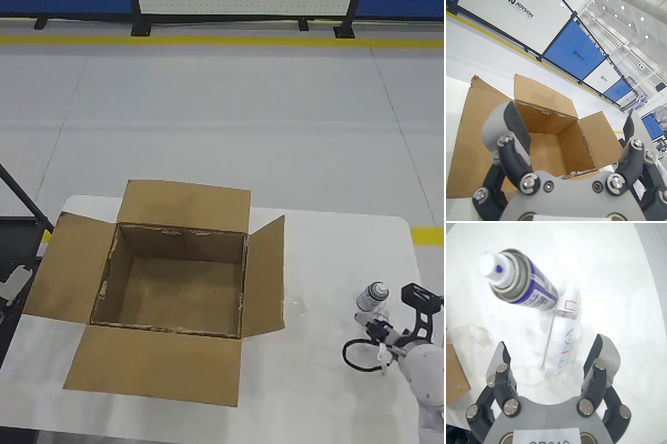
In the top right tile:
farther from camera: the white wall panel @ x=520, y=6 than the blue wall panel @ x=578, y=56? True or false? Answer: False.
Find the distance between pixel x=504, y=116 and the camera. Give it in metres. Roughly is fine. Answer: 0.09 metres.
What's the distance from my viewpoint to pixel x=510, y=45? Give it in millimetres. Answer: 2101 millimetres.
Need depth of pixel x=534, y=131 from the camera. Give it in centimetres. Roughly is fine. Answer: 54 centimetres.
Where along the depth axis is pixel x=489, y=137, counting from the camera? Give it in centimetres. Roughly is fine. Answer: 9 centimetres.
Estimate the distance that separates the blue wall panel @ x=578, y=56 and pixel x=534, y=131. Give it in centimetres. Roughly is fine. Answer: 261 centimetres.
